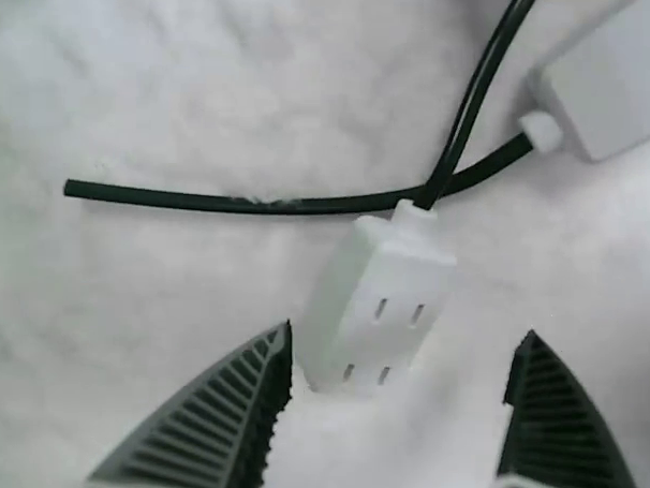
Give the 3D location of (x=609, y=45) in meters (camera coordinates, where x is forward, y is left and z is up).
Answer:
(0.111, -0.065, 0.045)

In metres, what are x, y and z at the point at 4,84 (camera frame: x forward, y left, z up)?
(0.139, 0.092, 0.046)

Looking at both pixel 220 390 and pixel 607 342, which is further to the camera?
pixel 607 342

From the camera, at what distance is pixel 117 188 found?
0.469 feet

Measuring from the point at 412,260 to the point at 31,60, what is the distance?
0.119m

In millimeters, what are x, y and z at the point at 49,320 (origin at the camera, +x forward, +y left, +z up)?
(162, 92, -25)

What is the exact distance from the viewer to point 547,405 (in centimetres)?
9.7

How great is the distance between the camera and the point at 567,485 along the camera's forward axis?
0.080 meters

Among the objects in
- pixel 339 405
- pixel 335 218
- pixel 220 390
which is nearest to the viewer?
pixel 220 390

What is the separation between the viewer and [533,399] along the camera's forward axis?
9.9cm

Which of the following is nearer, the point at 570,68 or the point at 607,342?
the point at 570,68

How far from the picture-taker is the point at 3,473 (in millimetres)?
183

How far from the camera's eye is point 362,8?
12.9 cm

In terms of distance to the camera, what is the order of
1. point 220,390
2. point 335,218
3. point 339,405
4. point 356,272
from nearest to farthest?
point 220,390
point 356,272
point 335,218
point 339,405

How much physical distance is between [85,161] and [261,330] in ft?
0.246

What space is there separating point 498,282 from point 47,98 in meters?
0.144

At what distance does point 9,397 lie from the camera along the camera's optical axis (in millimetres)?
172

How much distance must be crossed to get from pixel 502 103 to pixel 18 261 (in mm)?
155

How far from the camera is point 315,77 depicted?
0.442 ft

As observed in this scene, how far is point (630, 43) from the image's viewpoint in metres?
0.110

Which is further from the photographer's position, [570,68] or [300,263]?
[300,263]

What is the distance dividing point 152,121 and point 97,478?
97 millimetres

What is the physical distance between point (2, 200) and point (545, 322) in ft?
0.570
